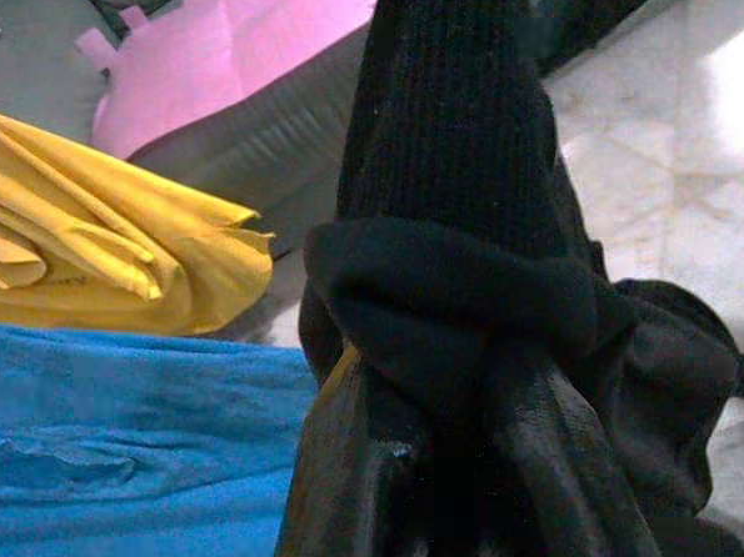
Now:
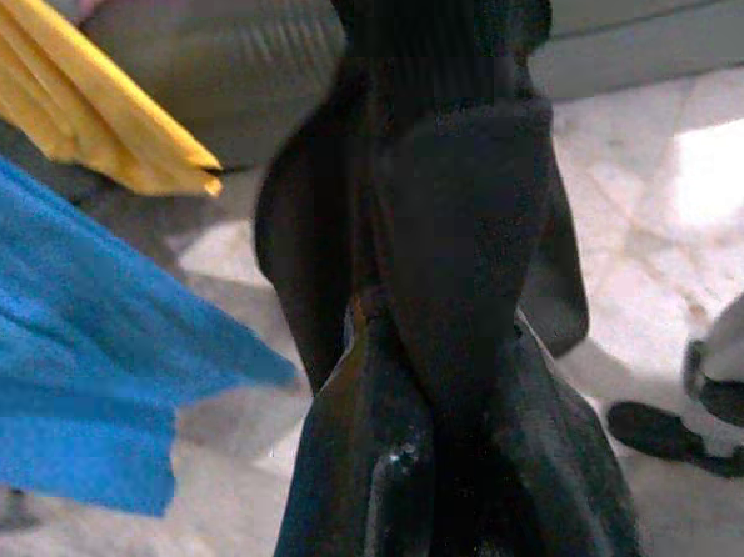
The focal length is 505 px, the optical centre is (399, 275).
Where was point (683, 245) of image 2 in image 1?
[739, 175]
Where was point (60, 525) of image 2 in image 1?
out of view
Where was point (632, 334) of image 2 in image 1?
[717, 284]
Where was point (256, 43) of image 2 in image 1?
[259, 148]
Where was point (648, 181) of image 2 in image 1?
[675, 123]
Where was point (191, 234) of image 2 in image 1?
[262, 330]
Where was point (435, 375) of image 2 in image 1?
on the gripper
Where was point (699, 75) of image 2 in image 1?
out of view
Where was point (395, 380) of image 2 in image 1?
on the gripper
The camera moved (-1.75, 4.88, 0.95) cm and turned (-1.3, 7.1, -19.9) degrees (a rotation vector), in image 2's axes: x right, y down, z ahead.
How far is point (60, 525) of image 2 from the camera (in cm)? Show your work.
Match in image 1: out of view, so can't triangulate
Depth by eye ≈ 80.8 cm
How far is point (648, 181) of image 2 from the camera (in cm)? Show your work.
Match in image 1: (675, 123)
Lens distortion: small
With the camera's turn undone = (675, 123) rotated by (1.3, -7.1, 19.9) degrees = (635, 208)
Disparity in y = 208 - 181 = 27 px
Pixels from centre = 208 - 275 = -67 px
Depth = (focal length × move down - pixels from centre × move ahead) / disparity = (505 × 4.88 - (-67) × 0.95) / 27 = (2464.4 - (-63.65)) / 27 = 2528.05 / 27 = 93.6 cm
